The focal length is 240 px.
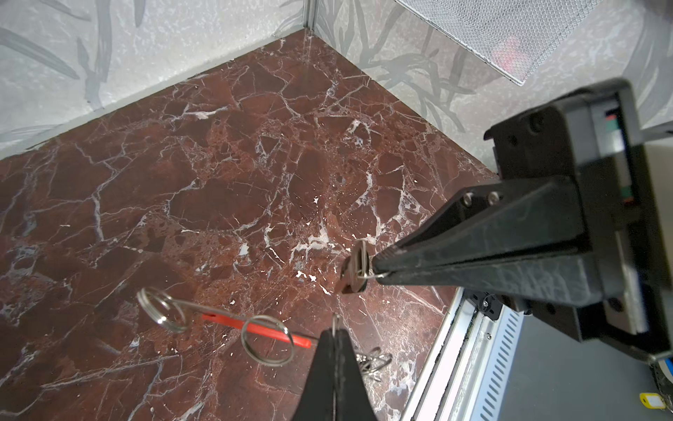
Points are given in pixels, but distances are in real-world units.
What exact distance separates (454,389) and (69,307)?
1.849 ft

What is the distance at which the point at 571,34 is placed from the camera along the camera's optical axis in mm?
449

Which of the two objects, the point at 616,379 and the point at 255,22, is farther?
the point at 255,22

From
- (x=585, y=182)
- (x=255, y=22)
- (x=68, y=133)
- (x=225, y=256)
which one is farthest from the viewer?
(x=255, y=22)

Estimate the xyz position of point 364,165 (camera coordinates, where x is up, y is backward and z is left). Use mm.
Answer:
(94, -535, -65)

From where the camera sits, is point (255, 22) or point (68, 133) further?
point (255, 22)

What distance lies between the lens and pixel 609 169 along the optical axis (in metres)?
0.084

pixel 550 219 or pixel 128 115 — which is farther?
pixel 128 115

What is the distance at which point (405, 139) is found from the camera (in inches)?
23.66

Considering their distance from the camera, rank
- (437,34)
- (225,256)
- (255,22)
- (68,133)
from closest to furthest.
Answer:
(225,256)
(68,133)
(437,34)
(255,22)

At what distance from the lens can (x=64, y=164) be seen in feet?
1.280

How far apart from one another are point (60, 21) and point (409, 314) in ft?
2.336

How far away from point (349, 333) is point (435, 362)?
0.494 ft

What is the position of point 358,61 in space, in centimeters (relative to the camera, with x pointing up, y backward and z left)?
(42.6, -72.7, -7.2)

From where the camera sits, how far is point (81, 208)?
367 millimetres

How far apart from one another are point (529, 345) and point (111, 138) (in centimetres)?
83.8

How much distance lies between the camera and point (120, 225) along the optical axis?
37.0 centimetres

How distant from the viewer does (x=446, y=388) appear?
1.225 feet

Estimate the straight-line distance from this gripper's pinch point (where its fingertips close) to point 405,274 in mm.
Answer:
42

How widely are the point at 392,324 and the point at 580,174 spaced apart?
367 mm

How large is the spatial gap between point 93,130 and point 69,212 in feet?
0.511

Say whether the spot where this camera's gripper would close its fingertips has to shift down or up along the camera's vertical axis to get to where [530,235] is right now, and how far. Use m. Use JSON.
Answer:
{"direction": "up", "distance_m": 0.042}

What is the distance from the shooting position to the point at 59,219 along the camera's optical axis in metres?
0.355

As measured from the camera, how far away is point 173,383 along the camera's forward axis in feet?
0.995

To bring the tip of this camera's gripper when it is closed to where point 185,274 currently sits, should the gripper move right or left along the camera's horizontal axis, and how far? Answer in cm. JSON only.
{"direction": "left", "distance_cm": 22.8}

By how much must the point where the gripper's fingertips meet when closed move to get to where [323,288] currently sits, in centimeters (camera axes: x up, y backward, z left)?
(-7.3, -30.2, 2.0)

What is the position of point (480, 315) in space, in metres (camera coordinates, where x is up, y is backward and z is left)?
(-0.182, -0.436, -0.267)
